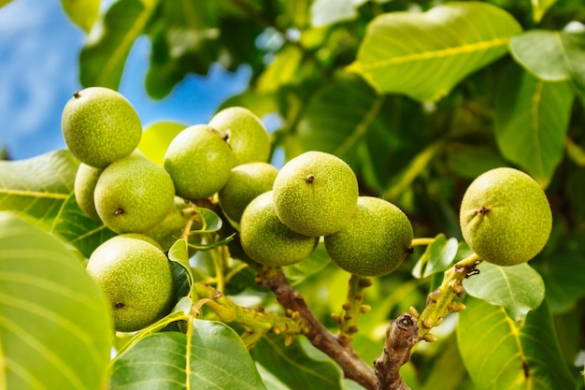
Prompt: How long would a straight line from the green walnut seen at column 506, row 217 to the twig seen at column 246, row 316 be?
Response: About 5.3 in

Prompt: The green walnut seen at column 506, row 217 width?
Response: About 1.7 in

Prompt: Compute the depth of the green walnut seen at column 506, row 217 in camera coordinates.
Response: About 17.7 in

Prompt: Distance of the twig seen at column 246, row 316 from the lens?
Response: About 18.9 in

